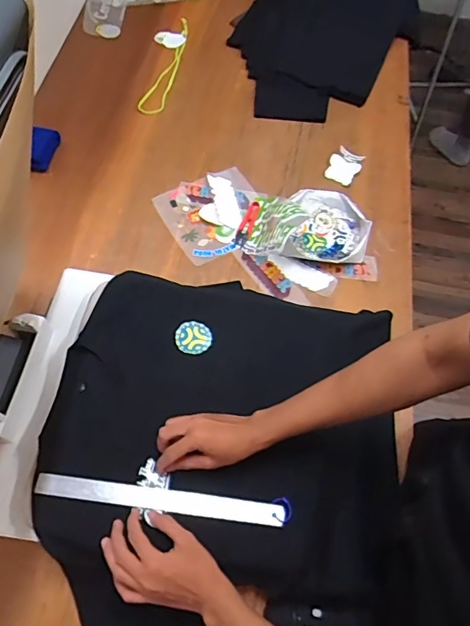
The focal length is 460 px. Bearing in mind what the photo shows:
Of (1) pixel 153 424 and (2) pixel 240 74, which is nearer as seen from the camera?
(1) pixel 153 424

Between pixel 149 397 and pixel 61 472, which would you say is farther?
pixel 149 397

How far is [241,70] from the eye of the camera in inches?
46.51

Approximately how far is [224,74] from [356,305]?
2.248ft

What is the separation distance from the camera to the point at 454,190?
2186 mm

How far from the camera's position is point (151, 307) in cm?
74.1

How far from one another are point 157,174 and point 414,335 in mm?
719

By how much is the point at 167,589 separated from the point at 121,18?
1324mm

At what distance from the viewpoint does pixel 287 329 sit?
0.746 m

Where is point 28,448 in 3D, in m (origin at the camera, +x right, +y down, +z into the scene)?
(-0.285, 0.187, 0.638)

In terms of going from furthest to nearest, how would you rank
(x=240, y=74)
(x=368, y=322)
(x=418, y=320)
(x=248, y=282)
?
(x=418, y=320), (x=240, y=74), (x=248, y=282), (x=368, y=322)

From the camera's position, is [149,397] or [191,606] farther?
[149,397]

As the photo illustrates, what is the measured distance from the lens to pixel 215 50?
1214 mm

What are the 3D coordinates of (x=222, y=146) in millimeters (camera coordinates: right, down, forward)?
(-29, -378, 1055)

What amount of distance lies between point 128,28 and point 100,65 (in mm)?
118

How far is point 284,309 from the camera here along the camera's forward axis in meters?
0.771

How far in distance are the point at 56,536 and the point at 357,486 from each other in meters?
0.404

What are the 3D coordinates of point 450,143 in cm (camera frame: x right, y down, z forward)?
(110.4, -86.9, 237.9)

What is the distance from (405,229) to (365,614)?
2.419ft

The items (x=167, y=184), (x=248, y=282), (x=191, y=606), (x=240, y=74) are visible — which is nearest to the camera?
(x=191, y=606)

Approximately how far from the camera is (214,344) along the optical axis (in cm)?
73.0

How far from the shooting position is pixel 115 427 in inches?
26.27

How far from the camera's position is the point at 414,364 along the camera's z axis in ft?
1.659
